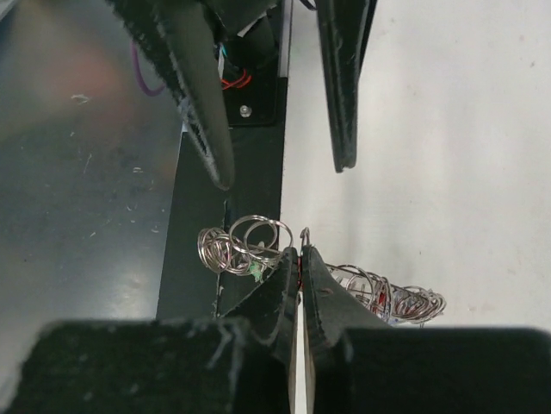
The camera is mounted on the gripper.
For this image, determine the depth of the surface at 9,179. 498 millimetres
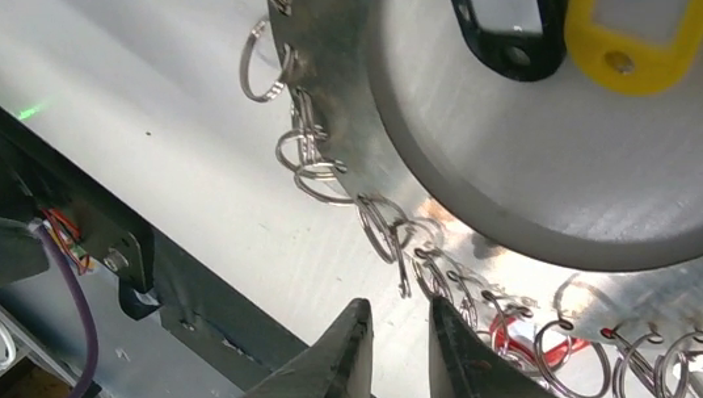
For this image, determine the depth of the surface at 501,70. 115 millimetres
